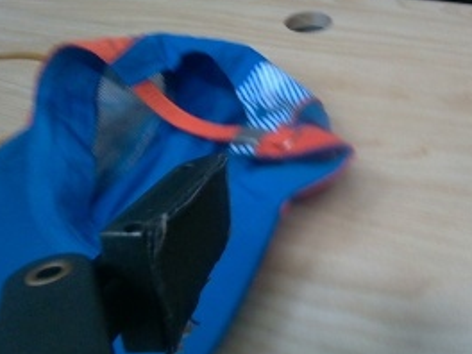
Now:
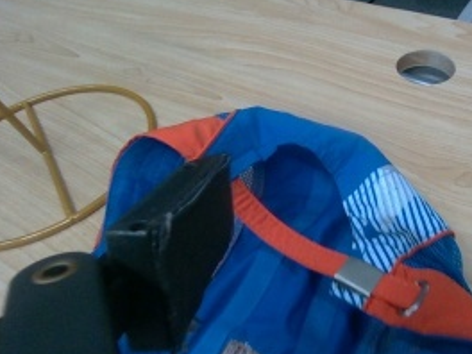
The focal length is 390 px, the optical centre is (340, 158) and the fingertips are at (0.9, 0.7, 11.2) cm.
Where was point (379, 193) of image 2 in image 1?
[262, 78]
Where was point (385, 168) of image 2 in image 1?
[265, 62]
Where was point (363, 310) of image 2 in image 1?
[256, 154]
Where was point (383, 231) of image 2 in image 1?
[269, 108]
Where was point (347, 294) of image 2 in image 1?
[243, 147]
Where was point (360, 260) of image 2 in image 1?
[252, 129]
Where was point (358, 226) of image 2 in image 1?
[250, 108]
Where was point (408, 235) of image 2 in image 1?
[287, 105]
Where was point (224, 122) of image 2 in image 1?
[135, 42]
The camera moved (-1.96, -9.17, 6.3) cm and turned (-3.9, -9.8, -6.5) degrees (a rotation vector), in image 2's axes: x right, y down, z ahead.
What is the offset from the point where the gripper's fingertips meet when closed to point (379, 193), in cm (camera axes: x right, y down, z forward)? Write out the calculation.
Same point in image 1: (262, 78)
Lens distortion: small
With the camera's turn undone = (262, 78) rotated by (3.9, 9.8, 6.5) degrees = (340, 47)
Parallax in y = 47 − 193 = -146 px
Pixels from centre = 47 − 158 = -111 px
Depth = (focal length × move down − pixels from centre × move ahead) / parallax = (390 × (-9.17) − (-111) × 6.3) / (-146) = (-3576.3 − (-699.3)) / (-146) = -2877 / (-146) = 19.7 cm
Right of the camera = (x − centre x) × depth / focal length = (379 − 340) × 19.7 / 390 = 2.0 cm
Down from the camera = (y − centre y) × depth / focal length = (193 − 158) × 19.7 / 390 = 1.8 cm
Offset = (right, down, depth) − fingertips = (2.0, 1.8, 19.7) − (0.9, 0.7, 11.2) = (1.1, 1.1, 8.5) cm
Between the fingers? no
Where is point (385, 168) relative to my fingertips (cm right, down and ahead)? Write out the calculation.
Same point in image 1: (265, 62)
Lens distortion: small
With the camera's turn undone = (265, 62) rotated by (3.9, 9.8, 6.5) degrees = (345, 31)
Parallax in y = 31 − 168 = -137 px
Pixels from centre = 31 − 158 = -127 px
Depth = (focal length × move down − pixels from centre × move ahead) / parallax = (390 × (-9.17) − (-127) × 6.3) / (-137) = (-3576.3 − (-800.1)) / (-137) = -2776.2 / (-137) = 20.3 cm
Right of the camera = (x − centre x) × depth / focal length = (385 − 340) × 20.3 / 390 = 2.3 cm
Down from the camera = (y − centre y) × depth / focal length = (168 − 158) × 20.3 / 390 = 0.5 cm
Offset = (right, down, depth) − fingertips = (2.3, 0.5, 20.3) − (0.9, 0.7, 11.2) = (1.4, -0.2, 9.1) cm
Between the fingers? no
